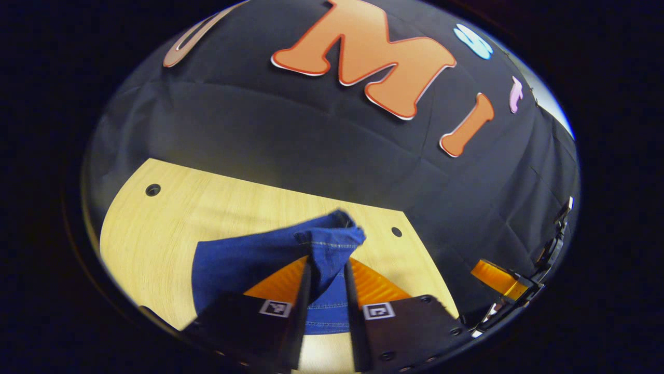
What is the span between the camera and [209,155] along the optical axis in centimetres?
36.2

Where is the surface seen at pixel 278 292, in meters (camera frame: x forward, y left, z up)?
(0.075, 0.032, -0.069)

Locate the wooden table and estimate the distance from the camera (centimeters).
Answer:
(207,197), 36.1 centimeters

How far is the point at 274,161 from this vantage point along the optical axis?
418mm

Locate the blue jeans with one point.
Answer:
(244, 265)

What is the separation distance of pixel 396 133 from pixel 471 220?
526 mm

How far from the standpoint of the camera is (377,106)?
0.32m

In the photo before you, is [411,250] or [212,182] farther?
[411,250]

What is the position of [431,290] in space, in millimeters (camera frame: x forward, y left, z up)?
(413, -369, -422)

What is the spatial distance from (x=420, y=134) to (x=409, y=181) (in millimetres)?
215

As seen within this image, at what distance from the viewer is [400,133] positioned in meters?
0.39

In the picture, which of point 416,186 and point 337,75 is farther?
point 416,186

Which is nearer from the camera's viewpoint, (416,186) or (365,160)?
(365,160)

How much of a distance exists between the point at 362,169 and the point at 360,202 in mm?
179

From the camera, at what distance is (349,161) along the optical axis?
455 millimetres

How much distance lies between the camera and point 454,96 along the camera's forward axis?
28.6 centimetres

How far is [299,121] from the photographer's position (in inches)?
13.36

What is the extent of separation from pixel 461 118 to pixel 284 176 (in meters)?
0.59

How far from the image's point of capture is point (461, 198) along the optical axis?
1.819 ft
